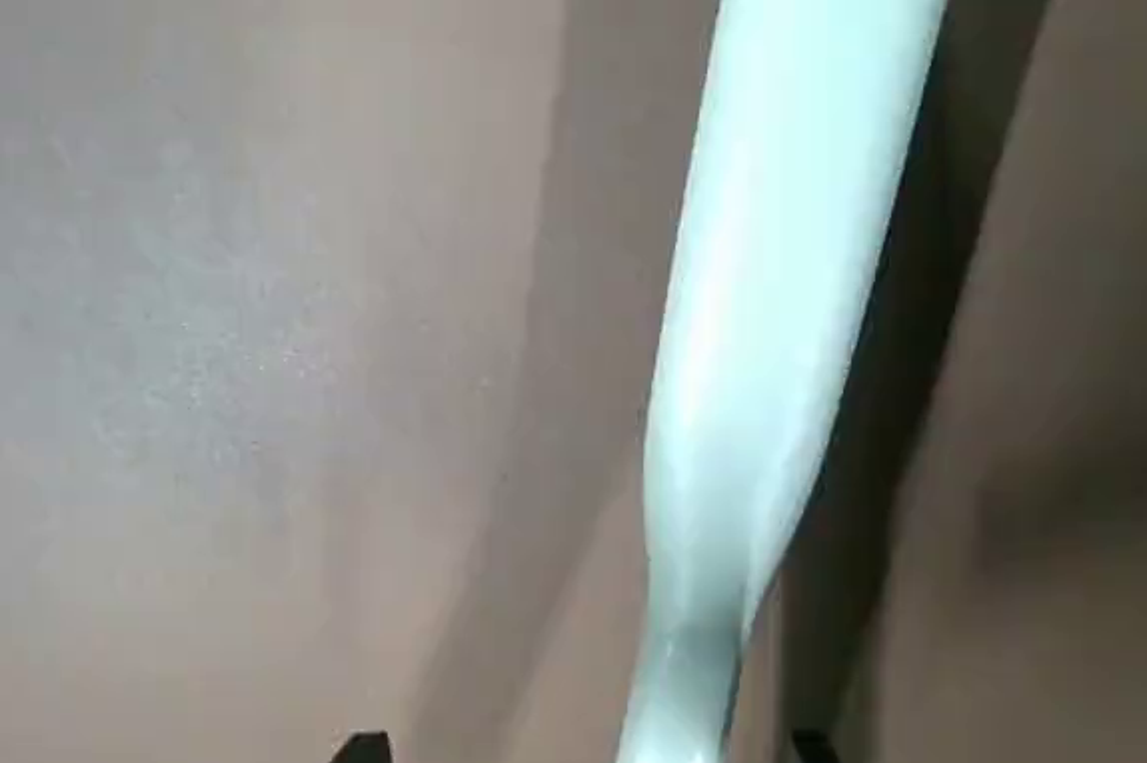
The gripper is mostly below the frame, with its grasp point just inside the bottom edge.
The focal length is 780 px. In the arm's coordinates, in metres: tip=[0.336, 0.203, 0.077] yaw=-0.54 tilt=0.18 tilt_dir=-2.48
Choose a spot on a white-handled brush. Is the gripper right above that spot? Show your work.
White-handled brush: at (816, 74)
Where the gripper would land: (625, 592)
Offset right in the image ≈ 0.040 m
Offset up in the image ≈ 0.126 m
Image right, in the arm's axes = (cos(yaw), sin(yaw)) = (cos(-0.54), sin(-0.54)) = (0.858, -0.514)
Image up, in the arm's axes = (-sin(yaw), cos(yaw)) = (0.514, 0.858)
Move = offset right · image right + offset up · image up = 0.040 · (0.858, -0.514) + 0.126 · (0.514, 0.858) = (0.099, 0.088) m
New position = tip + move = (0.336, 0.203) + (0.099, 0.088) = (0.435, 0.291) m
Distance to move = √(0.099² + 0.088²) = 0.132 m
Lined up (within 0.02 m)? 0.132 ≥ 0.02, so no
